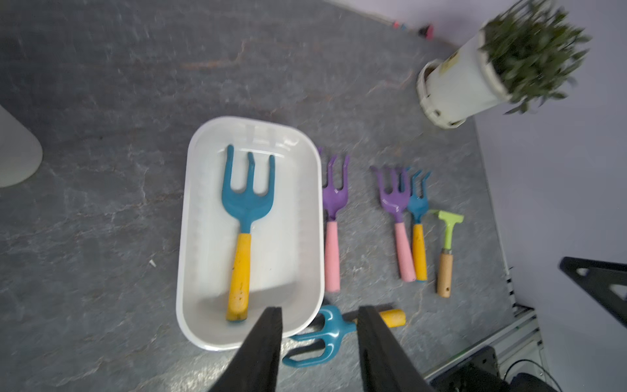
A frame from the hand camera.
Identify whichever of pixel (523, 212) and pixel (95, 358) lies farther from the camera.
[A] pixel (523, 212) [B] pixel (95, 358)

A

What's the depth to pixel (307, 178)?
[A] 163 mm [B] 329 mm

B

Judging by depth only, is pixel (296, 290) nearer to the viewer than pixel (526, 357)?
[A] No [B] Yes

B

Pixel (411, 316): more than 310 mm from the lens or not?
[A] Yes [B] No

A

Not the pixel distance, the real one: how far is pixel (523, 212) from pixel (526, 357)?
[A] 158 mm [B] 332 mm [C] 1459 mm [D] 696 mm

B

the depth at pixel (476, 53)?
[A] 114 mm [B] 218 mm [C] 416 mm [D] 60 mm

C

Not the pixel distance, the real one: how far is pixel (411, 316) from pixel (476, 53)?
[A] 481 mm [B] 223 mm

A

